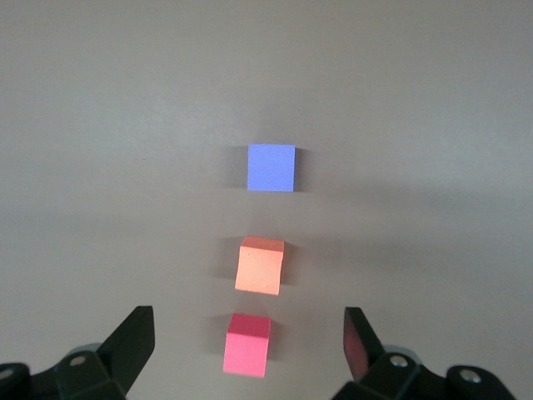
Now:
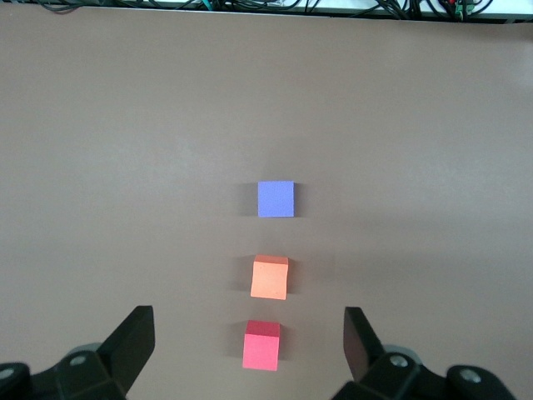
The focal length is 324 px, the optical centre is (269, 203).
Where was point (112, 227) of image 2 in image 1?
[69, 194]
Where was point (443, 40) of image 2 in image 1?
out of view
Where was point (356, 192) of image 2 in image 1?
[373, 164]
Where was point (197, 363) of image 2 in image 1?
[172, 359]
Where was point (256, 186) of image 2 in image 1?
[246, 150]
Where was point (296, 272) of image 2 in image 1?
[292, 259]
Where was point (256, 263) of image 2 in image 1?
[243, 249]
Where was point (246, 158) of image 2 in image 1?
[236, 114]
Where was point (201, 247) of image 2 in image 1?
[178, 223]
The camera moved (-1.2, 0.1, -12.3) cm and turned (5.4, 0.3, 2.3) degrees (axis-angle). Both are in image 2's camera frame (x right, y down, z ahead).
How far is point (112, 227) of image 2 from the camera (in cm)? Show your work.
Match in image 1: (69, 194)
Lens distortion: small
With the camera's turn undone = (69, 194) rotated by (-5.4, -0.3, -2.3) degrees = (66, 233)
Parallax in x = 66 − 112 = -46 px
Pixels from centre = 66 − 269 = -203 px
Depth = (focal length × move right − pixels from centre × move ahead) ÷ parallax = (324 × (-1.2) − (-203) × (-12.3)) ÷ (-46) = (-388.8 − 2496.9) ÷ (-46) = -2885.7 ÷ (-46) = 62.7 cm
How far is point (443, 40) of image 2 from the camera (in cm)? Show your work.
Match in image 1: out of view, so can't triangulate
Estimated depth ≈ 58.4 cm
